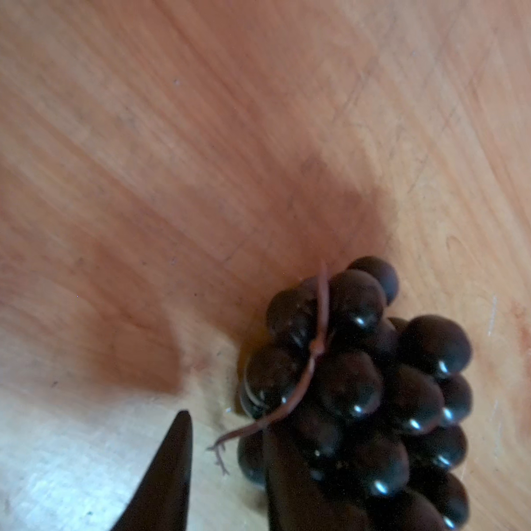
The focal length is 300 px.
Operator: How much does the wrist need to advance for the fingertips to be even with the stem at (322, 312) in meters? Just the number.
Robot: 0.014
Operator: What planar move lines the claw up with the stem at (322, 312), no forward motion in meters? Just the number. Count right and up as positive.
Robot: (0.031, 0.031)
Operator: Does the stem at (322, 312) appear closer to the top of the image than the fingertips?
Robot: yes
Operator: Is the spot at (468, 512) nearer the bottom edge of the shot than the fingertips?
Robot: yes
